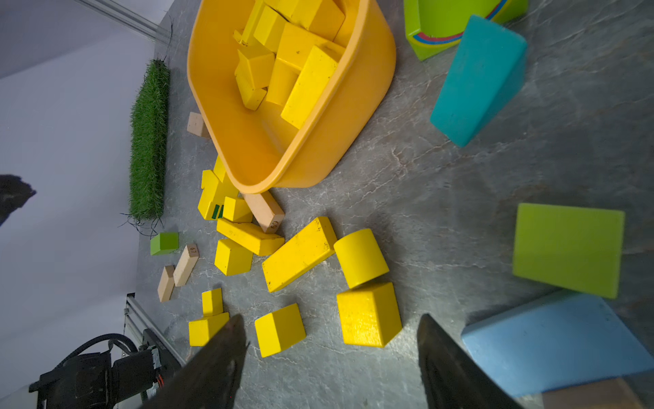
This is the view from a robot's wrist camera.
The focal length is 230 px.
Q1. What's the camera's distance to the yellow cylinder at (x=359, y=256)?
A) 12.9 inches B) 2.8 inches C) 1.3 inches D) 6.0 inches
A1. D) 6.0 inches

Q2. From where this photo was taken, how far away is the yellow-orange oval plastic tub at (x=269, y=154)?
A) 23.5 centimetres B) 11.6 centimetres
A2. A) 23.5 centimetres

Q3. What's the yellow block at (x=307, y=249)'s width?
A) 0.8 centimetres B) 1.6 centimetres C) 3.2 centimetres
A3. C) 3.2 centimetres

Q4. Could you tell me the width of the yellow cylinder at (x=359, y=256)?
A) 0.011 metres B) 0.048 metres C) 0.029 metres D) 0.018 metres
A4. C) 0.029 metres

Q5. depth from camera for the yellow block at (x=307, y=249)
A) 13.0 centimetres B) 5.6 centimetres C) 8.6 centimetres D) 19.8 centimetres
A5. D) 19.8 centimetres

